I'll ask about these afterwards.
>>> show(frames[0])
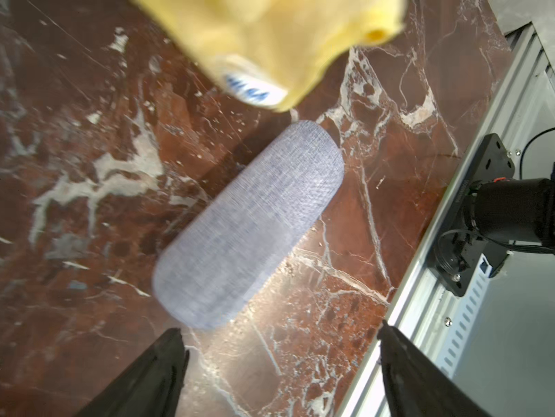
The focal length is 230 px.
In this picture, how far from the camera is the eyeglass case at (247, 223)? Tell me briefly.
It's about 6.1 inches away.
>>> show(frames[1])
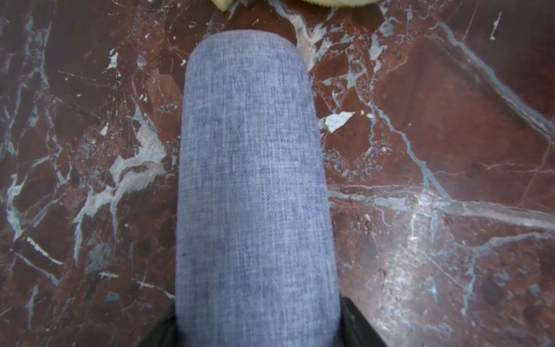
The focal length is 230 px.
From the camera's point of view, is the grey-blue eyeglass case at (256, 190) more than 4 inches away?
no
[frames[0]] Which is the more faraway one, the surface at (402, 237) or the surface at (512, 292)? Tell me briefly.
The surface at (512, 292) is the farther one.
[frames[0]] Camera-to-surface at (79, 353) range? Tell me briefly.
I'd estimate 5.7 inches.
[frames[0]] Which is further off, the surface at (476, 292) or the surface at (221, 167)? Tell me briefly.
Farther: the surface at (476, 292)
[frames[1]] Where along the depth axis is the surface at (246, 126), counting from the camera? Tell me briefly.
Estimated at 3.5 inches.
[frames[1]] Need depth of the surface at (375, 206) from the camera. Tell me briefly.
I'd say 4.7 inches.
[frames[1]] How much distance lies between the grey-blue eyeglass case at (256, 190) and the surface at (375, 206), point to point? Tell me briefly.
~2.8 inches
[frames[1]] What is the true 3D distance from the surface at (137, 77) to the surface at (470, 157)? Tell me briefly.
About 8.1 inches apart.
